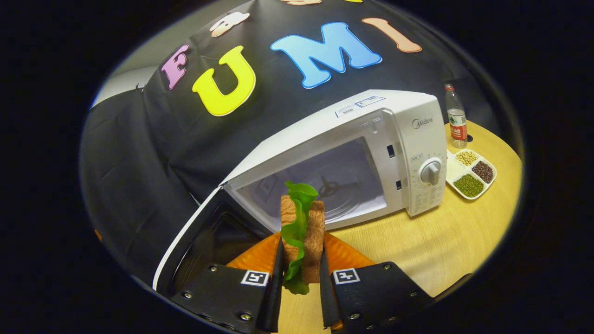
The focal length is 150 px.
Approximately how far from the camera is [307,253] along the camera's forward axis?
0.100m

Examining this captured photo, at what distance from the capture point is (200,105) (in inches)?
19.58

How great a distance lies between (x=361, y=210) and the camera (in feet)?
0.922

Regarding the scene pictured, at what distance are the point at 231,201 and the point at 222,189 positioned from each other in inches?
1.27

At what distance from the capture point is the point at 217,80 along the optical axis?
0.436 metres

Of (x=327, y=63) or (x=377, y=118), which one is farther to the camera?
(x=327, y=63)

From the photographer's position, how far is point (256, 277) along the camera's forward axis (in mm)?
58

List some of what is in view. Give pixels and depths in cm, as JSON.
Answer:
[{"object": "open microwave oven", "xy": [371, 139], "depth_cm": 18.4}, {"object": "sandwich", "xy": [302, 232], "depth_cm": 10.8}]

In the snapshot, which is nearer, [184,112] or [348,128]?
[348,128]

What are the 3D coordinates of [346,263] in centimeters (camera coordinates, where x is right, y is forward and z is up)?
(3.2, 7.7, -7.1)

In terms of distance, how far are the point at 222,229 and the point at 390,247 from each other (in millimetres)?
308

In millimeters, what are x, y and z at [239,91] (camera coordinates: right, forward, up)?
(-224, 453, 336)

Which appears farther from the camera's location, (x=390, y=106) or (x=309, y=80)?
(x=309, y=80)

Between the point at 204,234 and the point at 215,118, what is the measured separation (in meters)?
0.537

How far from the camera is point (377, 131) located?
17.5cm

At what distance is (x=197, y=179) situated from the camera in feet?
2.302

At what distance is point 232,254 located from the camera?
0.203 m

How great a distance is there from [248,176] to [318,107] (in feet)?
1.210
